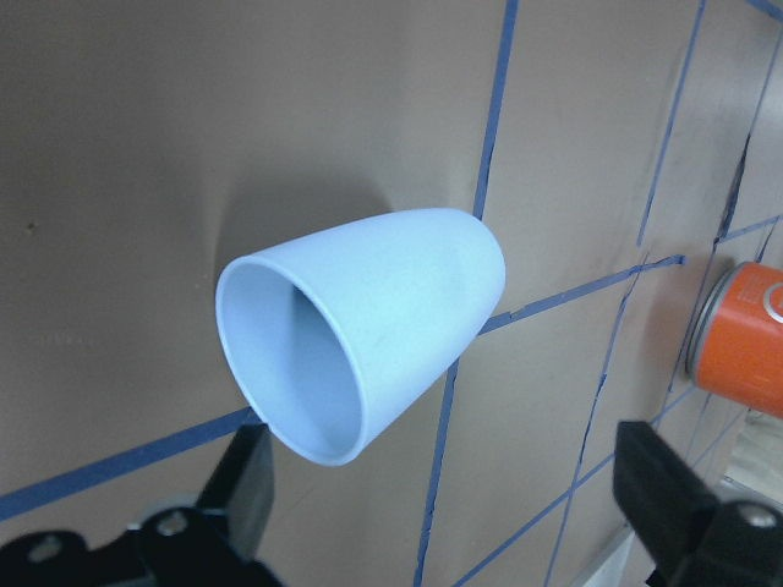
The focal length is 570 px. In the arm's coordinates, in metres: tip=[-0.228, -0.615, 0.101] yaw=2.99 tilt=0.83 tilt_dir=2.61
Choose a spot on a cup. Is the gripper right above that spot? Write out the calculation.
Cup: pixel (344, 318)
Where the gripper would land: (380, 391)
Gap right in the picture ≈ -0.005 m
Gap up in the picture ≈ 0.025 m
Picture right, in the arm's axes = (cos(yaw), sin(yaw)) = (cos(2.99), sin(2.99)) = (-0.989, 0.151)
Picture up, in the arm's axes = (-sin(yaw), cos(yaw)) = (-0.151, -0.989)
Move = gap right · picture right + gap up · picture up = -0.005 · (-0.989, 0.151) + 0.025 · (-0.151, -0.989) = (0.001, -0.025) m
Target = tip + move = (-0.228, -0.615) + (0.001, -0.025) = (-0.227, -0.640) m
Distance to move = √(0.001² + (-0.025)²) = 0.025 m
Lined up (within 0.02 m)? 0.025 ≥ 0.02, so no
